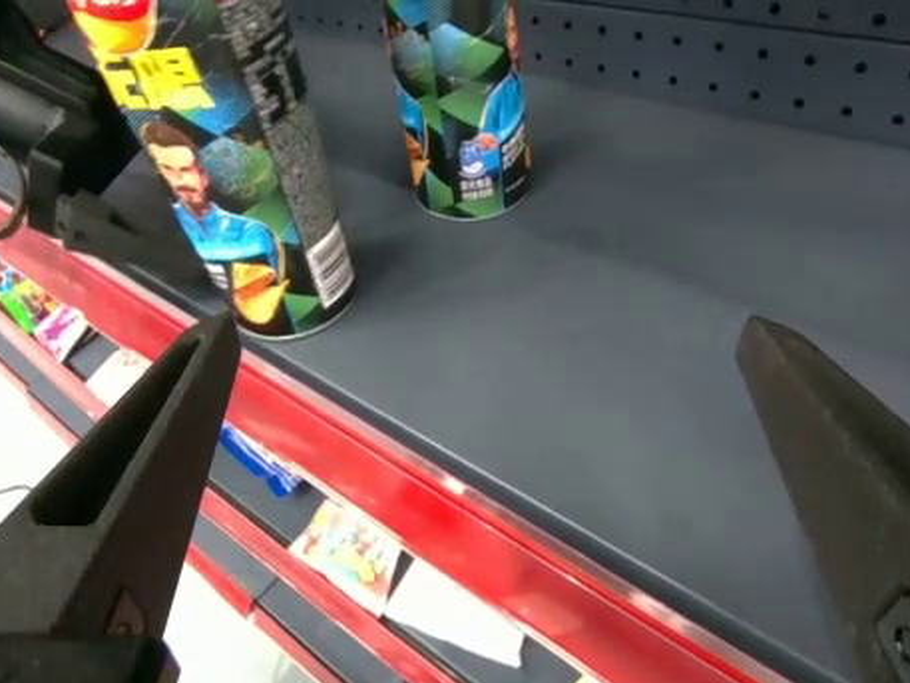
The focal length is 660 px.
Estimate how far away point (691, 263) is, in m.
0.303
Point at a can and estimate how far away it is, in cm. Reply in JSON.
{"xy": [196, 56], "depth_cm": 20.8}
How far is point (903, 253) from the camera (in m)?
0.291
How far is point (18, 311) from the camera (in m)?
1.005
